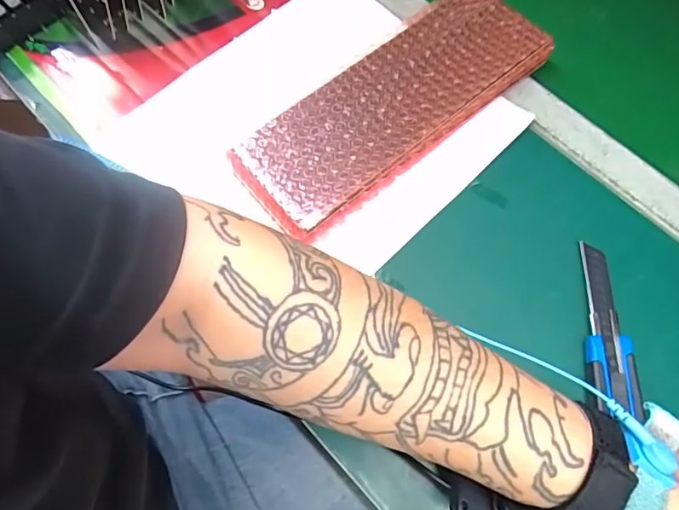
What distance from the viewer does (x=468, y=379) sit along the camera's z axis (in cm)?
23.4

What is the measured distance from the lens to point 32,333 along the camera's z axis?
182mm

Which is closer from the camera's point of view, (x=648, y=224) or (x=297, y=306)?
(x=297, y=306)

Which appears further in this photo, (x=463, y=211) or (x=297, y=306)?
(x=463, y=211)

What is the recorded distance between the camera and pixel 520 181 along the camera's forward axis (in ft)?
1.323

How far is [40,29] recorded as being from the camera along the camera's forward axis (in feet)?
1.536

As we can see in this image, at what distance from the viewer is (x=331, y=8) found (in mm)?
491

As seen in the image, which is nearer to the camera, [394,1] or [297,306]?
[297,306]

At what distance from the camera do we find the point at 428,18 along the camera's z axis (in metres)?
0.437

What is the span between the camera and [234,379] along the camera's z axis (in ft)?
0.763

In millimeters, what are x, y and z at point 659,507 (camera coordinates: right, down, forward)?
(157, 123, 236)

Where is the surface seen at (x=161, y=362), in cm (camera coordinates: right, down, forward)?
(-8.3, 5.0, 23.0)

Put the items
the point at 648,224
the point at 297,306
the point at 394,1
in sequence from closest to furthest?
the point at 297,306
the point at 648,224
the point at 394,1

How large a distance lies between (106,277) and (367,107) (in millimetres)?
276

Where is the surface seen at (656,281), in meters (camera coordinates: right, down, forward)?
(0.244, 0.020, 0.368)

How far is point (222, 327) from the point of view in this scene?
21.8cm

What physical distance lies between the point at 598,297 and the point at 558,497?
175 mm

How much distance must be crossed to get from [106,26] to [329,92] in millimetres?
213

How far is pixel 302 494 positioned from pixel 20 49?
49.5cm

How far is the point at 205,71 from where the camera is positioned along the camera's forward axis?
0.470 meters

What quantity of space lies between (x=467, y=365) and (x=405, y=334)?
37mm

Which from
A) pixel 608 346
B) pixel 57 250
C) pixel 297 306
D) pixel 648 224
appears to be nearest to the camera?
pixel 57 250

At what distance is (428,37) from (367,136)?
0.121 meters
